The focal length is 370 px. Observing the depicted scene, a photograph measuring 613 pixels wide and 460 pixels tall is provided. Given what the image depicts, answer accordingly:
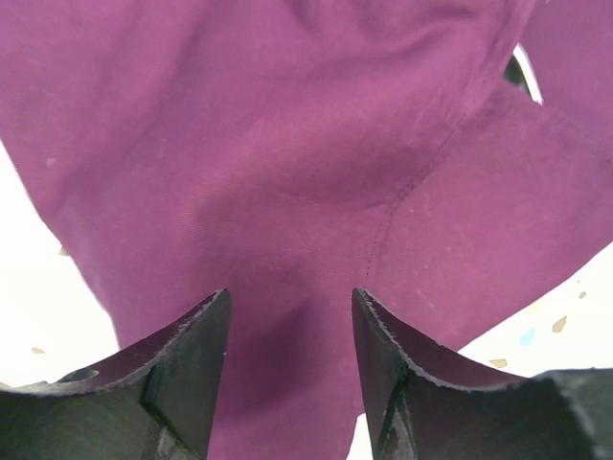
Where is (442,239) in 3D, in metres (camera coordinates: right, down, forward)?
(0.078, 0.004, 0.225)

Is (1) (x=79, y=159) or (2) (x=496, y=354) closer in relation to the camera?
(1) (x=79, y=159)

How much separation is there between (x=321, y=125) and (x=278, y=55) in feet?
0.171

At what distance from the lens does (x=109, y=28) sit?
0.650 ft

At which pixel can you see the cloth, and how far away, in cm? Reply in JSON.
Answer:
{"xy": [288, 144], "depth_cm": 18.7}

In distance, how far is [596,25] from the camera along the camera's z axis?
28.4 centimetres

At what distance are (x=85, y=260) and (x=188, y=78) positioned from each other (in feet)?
0.371

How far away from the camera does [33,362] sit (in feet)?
0.646

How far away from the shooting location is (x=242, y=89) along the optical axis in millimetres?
200

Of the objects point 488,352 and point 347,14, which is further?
point 488,352

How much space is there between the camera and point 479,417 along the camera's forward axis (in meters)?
0.047

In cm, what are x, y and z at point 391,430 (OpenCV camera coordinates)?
(1.7, 4.4, 8.2)

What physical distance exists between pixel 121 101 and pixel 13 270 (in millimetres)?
105

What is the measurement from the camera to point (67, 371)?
0.201m

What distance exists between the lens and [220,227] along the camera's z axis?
18.9cm

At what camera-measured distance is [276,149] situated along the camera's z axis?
0.187 meters

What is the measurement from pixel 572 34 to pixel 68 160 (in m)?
0.353

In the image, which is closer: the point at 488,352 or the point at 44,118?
the point at 44,118
